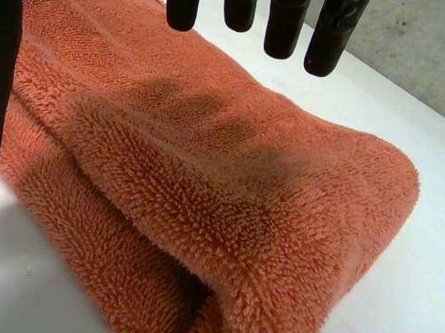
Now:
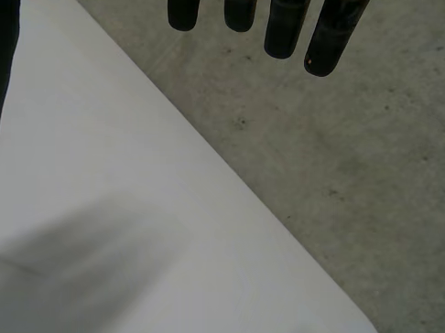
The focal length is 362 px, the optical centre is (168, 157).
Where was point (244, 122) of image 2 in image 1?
[405, 23]
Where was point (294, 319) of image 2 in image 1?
out of view
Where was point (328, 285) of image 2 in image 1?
out of view
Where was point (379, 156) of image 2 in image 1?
out of view
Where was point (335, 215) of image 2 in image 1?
out of view
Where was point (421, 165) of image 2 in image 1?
out of view
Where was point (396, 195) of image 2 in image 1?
out of view
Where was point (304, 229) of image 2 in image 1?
out of view
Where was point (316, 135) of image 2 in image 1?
out of view
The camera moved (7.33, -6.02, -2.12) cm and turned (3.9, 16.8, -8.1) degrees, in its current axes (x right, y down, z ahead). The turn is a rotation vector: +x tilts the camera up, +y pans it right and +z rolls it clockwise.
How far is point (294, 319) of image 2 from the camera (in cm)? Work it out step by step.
Match in image 1: out of view, so can't triangulate
Depth by eye ≈ 44.7 cm
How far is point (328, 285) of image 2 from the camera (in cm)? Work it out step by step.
Match in image 1: out of view, so can't triangulate
Depth by eye ≈ 61.1 cm
